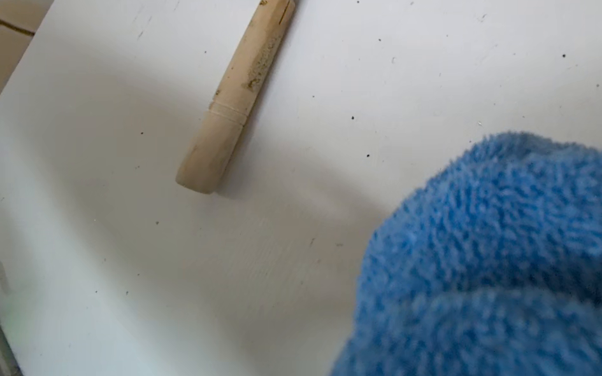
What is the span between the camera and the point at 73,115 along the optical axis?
0.448 m

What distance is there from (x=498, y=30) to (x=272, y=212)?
156 millimetres

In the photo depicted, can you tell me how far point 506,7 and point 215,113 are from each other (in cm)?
18.2

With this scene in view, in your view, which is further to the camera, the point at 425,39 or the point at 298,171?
the point at 298,171

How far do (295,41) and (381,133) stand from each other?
0.325 ft

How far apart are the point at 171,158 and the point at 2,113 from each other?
0.319 meters

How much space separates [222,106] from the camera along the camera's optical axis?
280mm

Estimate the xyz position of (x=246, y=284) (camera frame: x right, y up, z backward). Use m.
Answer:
(-0.026, -0.048, -0.261)

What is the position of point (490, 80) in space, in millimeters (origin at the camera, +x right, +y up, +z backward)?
(90, 48, -187)

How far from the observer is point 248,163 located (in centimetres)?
28.4

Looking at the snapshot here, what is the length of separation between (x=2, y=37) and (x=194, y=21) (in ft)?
1.251

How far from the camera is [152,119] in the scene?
365 mm

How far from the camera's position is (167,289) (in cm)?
30.4

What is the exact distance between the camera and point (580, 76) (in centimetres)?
16.0

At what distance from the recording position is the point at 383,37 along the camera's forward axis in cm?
23.5

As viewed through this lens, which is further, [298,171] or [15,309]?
[15,309]

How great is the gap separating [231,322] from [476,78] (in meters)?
0.180

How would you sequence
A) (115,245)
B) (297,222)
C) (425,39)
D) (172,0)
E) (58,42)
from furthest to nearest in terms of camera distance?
1. (58,42)
2. (172,0)
3. (115,245)
4. (297,222)
5. (425,39)

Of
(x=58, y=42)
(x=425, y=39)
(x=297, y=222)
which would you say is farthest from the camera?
(x=58, y=42)

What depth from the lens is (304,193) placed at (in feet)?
0.814

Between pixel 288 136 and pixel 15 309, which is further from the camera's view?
pixel 15 309

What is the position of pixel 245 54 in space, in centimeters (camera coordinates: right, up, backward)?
(-3.3, 8.0, -28.0)

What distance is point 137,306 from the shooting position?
0.318m
